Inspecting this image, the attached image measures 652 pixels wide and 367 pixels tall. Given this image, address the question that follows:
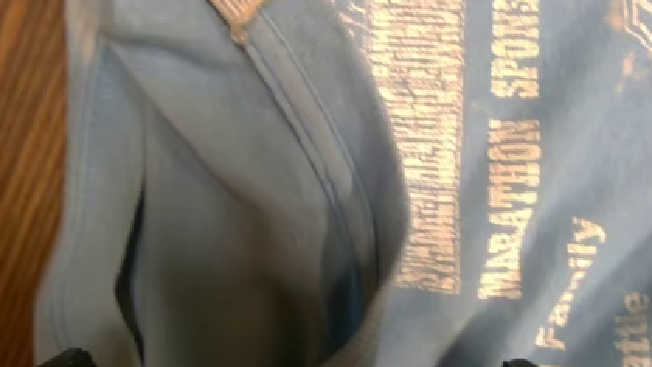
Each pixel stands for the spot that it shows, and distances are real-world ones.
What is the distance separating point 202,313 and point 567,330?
0.329 feet

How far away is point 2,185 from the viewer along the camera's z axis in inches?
4.92

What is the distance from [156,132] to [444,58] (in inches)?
3.02

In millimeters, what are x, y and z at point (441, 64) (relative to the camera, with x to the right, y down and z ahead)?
(30, -31, 135)

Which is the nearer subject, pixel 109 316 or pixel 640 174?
pixel 109 316

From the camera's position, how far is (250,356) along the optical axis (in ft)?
0.421

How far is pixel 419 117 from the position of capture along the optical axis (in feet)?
0.442

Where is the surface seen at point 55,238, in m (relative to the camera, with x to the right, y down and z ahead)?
(-0.071, 0.014, 0.127)

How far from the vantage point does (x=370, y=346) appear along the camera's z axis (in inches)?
5.10

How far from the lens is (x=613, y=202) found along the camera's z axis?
0.142 metres

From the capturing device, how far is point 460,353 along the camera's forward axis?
0.138 m

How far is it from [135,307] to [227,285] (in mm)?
24

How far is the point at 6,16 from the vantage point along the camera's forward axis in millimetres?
123

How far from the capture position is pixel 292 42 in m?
0.125

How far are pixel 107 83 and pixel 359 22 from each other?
6.5 centimetres

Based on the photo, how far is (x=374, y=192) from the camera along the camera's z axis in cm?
12.9

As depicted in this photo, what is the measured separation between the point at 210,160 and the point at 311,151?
0.025 meters

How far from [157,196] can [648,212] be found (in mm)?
133

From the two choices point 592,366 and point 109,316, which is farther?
point 592,366

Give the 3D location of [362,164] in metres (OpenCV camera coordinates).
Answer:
(0.009, -0.005, 0.129)
